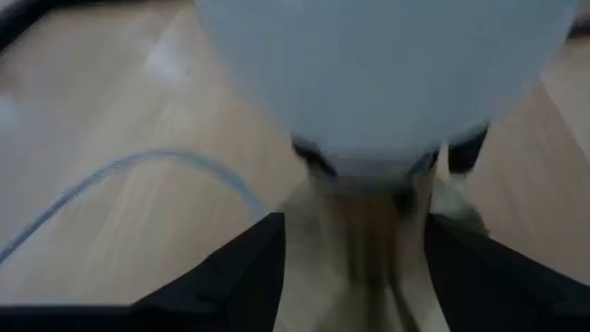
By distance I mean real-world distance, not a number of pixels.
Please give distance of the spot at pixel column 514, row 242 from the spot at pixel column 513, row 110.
Approx. 0.093 meters
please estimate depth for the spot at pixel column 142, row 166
Approx. 0.232 meters
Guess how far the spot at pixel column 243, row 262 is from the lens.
Approx. 0.074 meters
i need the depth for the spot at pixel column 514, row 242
Approx. 0.155 meters
